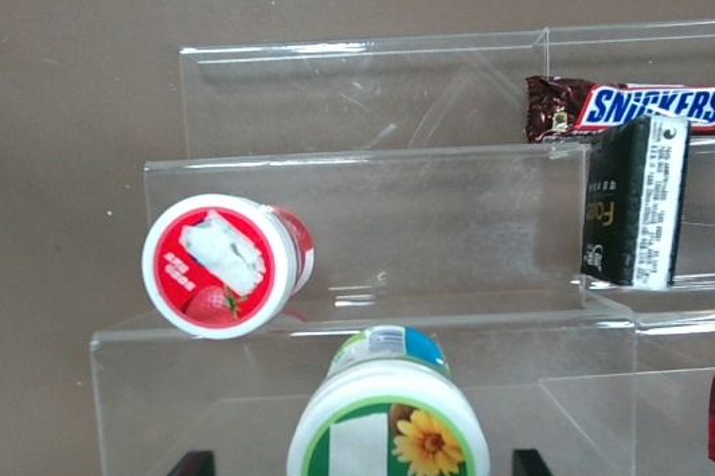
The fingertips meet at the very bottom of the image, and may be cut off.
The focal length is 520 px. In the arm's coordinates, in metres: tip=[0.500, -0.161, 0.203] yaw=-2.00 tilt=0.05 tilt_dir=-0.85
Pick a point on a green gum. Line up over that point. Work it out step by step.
Green gum: at (389, 460)
Where the gripper would land: (366, 457)
Offset right in the image ≈ 0.007 m
Offset up in the image ≈ 0.008 m
Image right, in the arm's axes = (cos(yaw), sin(yaw)) = (cos(-2.00), sin(-2.00)) = (-0.416, -0.909)
Image up, in the arm's axes = (-sin(yaw), cos(yaw)) = (0.909, -0.416)
Move = offset right × image right + offset up × image up = 0.007 × (-0.416, -0.909) + 0.008 × (0.909, -0.416) = (0.004, -0.010) m
New position = tip + move = (0.500, -0.161) + (0.004, -0.010) = (0.504, -0.171) m
Distance to move = √(0.004² + (-0.010)²) = 0.011 m
Lined up already (within 0.02 m)? 0.011 < 0.02, so yes
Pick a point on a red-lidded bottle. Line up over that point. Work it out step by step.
Red-lidded bottle: at (225, 265)
Where the gripper would land: (366, 457)
Offset right in the image ≈ -0.052 m
Offset up in the image ≈ 0.056 m
Image right, in the arm's axes = (cos(yaw), sin(yaw)) = (cos(-2.00), sin(-2.00)) = (-0.416, -0.909)
Image up, in the arm's axes = (-sin(yaw), cos(yaw)) = (0.909, -0.416)
Move = offset right × image right + offset up × image up = -0.052 × (-0.416, -0.909) + 0.056 × (0.909, -0.416) = (0.073, 0.024) m
New position = tip + move = (0.500, -0.161) + (0.073, 0.024) = (0.573, -0.137) m
Distance to move = √(0.073² + 0.024²) = 0.077 m
Lined up already (within 0.02 m)? 0.077 ≥ 0.02, so no
